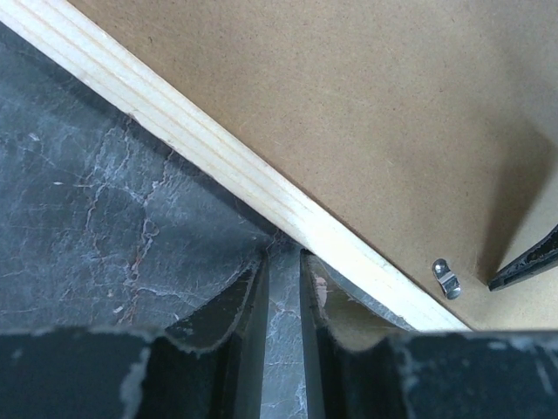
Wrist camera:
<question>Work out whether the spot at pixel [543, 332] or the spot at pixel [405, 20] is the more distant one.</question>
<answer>the spot at pixel [405, 20]</answer>
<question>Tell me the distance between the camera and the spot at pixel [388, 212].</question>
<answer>~150 millimeters</answer>
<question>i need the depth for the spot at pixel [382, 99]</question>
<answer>~137 millimeters</answer>
